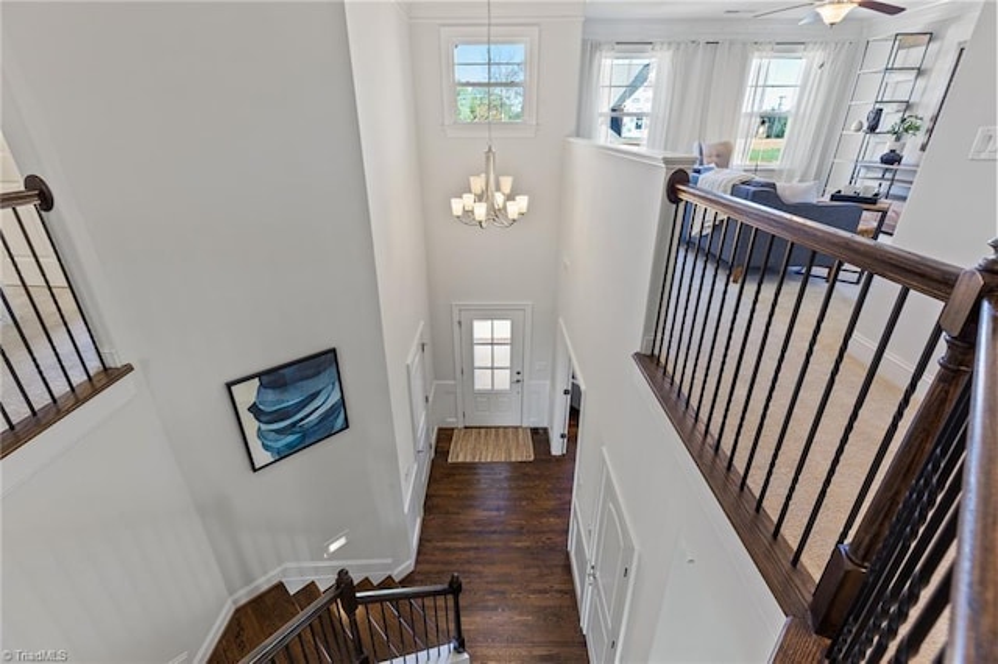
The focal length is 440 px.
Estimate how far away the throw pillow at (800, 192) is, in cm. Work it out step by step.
Edge pixels: (777, 192), (818, 191)
True span ≈ 36.5 cm
Span in the image = √((818 − 777)² + (192 − 191)²) = 41 px
Depth = focal length × true span ÷ span in the image = 440 × 36.5 ÷ 41 = 391.7 cm
